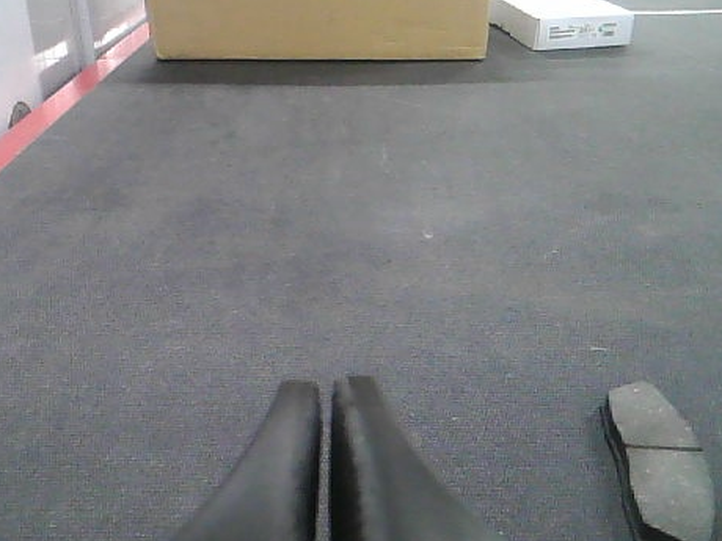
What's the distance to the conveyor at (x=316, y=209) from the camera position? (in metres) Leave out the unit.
0.607
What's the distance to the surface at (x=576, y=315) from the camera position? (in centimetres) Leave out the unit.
46.8
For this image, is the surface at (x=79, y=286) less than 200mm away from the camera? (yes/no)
no
